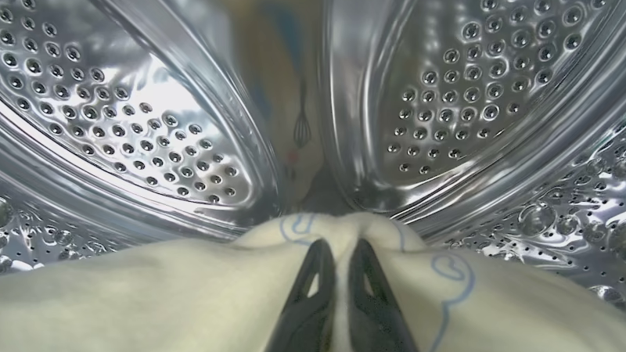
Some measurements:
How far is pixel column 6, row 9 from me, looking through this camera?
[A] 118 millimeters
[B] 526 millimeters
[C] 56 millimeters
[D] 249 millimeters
D
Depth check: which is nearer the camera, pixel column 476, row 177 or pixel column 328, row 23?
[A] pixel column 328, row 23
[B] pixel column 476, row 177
A
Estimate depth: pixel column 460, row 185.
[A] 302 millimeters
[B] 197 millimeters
A
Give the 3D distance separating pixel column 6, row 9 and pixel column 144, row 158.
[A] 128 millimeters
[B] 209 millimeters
A
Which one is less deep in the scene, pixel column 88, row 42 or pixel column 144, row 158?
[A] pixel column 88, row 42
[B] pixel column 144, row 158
A
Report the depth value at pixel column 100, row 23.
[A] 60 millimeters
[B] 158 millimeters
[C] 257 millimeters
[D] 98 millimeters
C
